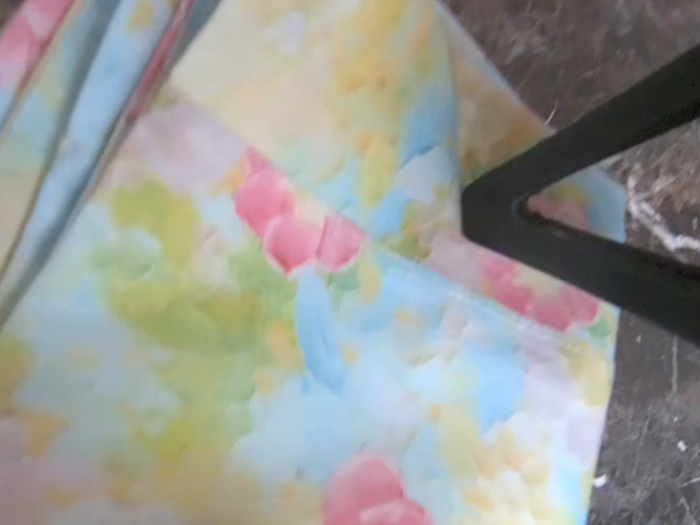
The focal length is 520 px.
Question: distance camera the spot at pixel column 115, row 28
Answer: approx. 12.2 centimetres

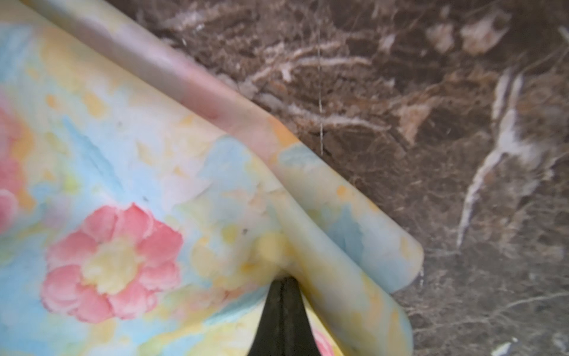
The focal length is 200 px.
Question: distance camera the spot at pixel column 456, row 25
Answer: approx. 7.3 centimetres

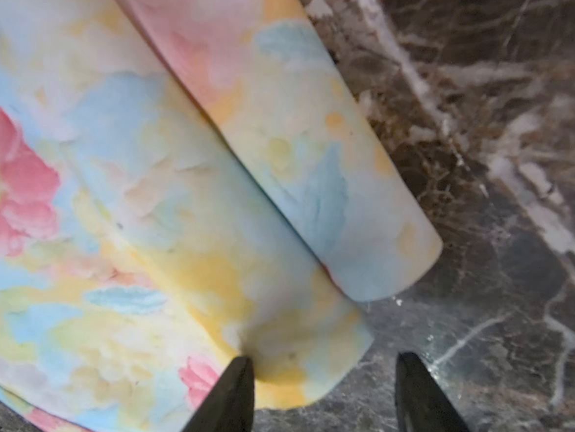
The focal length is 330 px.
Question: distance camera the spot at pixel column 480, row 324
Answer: approx. 10.6 centimetres

